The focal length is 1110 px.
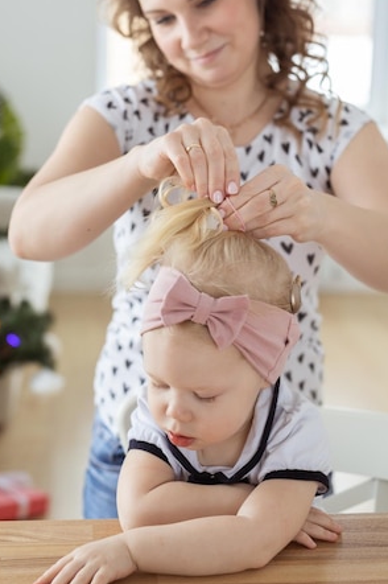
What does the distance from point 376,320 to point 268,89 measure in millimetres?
3634

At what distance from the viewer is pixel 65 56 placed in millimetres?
5509

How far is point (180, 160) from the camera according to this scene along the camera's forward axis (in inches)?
49.0

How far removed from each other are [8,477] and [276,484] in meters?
2.23

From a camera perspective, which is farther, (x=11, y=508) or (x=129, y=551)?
(x=11, y=508)

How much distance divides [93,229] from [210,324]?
48cm

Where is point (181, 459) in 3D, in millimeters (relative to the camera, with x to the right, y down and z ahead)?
(-14, 186, 1242)

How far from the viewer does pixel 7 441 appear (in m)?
3.70

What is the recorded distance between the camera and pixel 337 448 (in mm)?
1657

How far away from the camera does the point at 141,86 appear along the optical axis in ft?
5.82

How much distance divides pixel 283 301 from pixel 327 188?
1.85ft

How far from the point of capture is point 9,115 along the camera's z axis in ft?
16.8

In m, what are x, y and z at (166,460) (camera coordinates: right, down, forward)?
(-0.03, 0.19, 1.26)

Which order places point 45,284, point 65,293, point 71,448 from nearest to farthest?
point 71,448, point 45,284, point 65,293

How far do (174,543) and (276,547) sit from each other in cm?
11

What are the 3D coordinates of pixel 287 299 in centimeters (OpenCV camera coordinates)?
(10, 1, 122)

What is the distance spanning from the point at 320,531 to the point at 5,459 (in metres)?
2.46

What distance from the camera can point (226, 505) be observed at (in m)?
1.21

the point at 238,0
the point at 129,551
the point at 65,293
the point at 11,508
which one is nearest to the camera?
the point at 129,551

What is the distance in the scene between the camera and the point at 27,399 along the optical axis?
412 cm

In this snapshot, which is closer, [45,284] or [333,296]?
[45,284]

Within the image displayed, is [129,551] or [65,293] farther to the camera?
[65,293]

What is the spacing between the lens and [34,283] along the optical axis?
4.12 meters
